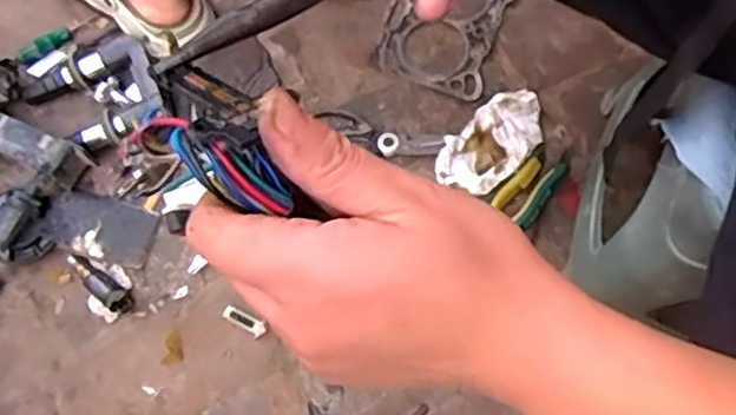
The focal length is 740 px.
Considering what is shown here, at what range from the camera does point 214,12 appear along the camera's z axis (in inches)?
34.05

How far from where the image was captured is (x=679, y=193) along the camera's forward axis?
53.2 cm

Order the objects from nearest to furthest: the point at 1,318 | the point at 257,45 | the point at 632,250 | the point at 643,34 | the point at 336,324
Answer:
the point at 336,324
the point at 643,34
the point at 632,250
the point at 1,318
the point at 257,45

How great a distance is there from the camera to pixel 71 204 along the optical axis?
0.792 metres

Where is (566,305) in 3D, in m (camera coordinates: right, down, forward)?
(0.065, 0.032, 0.240)

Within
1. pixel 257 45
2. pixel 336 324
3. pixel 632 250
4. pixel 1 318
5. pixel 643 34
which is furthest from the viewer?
pixel 257 45

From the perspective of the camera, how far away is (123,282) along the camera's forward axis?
0.790 m

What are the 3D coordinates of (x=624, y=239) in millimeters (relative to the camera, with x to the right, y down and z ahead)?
(216, 27, 621)

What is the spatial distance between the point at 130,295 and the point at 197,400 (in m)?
0.132

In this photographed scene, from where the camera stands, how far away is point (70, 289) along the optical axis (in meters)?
0.785

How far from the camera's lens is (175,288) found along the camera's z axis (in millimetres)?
786

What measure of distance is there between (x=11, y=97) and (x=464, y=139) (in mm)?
504

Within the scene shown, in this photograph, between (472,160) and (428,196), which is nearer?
(428,196)

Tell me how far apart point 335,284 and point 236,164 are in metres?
0.052

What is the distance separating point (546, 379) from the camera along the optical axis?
23.9 cm

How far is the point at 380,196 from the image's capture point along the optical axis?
226 millimetres

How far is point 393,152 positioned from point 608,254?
27.4cm

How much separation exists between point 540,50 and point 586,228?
0.829 ft

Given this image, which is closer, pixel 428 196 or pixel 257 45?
pixel 428 196

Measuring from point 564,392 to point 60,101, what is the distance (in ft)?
2.455

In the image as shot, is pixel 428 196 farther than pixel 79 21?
No

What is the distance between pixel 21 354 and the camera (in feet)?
2.524

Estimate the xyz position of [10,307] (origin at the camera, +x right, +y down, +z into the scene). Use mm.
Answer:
(-378, 105, 779)
